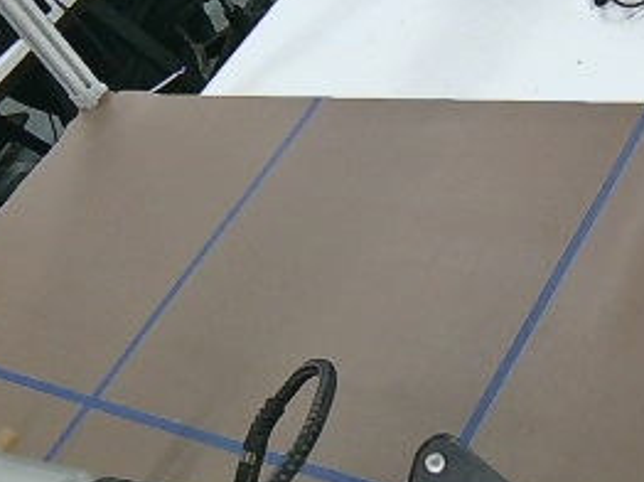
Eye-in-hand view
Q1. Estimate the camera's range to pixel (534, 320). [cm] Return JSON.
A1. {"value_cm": 84.0}

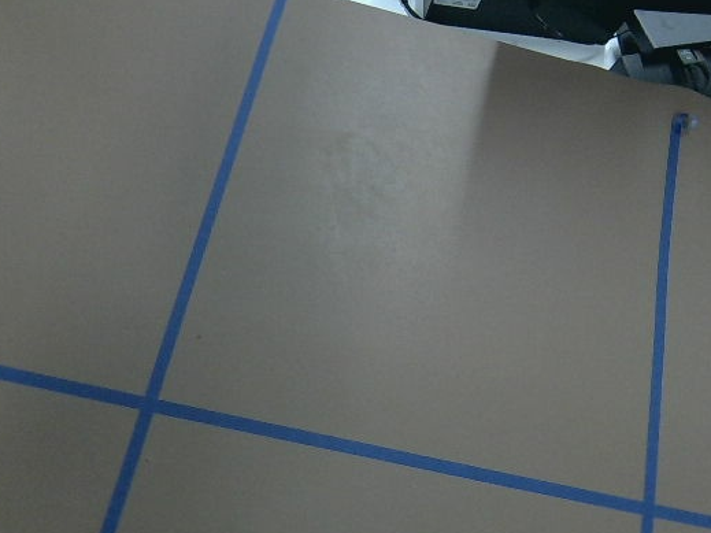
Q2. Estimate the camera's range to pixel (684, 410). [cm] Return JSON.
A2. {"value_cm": 53.1}

